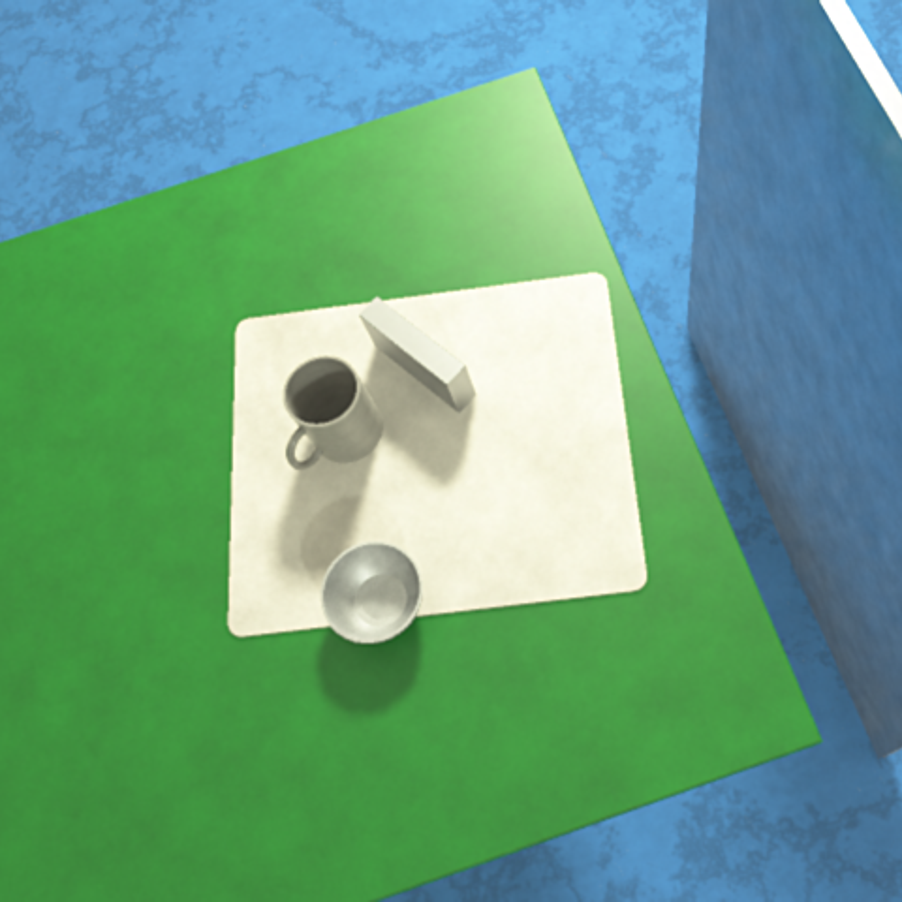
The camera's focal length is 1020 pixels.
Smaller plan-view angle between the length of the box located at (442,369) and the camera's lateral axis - 44 deg
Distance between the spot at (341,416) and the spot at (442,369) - 15.1 cm
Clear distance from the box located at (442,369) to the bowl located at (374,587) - 17.7 cm
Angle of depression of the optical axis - 65 deg
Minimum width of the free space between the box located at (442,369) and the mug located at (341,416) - 5.5 cm
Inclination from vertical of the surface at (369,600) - 89 deg
